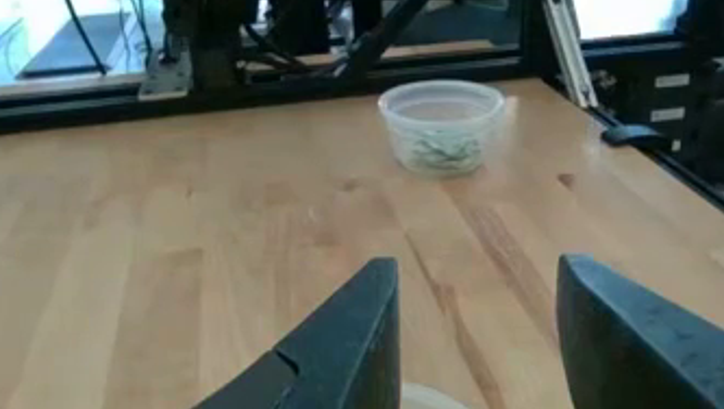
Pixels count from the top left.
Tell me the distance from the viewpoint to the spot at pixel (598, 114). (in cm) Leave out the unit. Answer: 68.5
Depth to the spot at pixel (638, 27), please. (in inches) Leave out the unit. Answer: 34.6
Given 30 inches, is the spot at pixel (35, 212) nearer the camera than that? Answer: yes
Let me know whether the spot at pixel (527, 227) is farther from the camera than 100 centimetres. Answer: no
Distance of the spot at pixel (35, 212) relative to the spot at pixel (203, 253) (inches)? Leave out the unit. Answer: 6.5
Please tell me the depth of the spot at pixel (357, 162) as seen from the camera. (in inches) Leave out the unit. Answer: 24.3
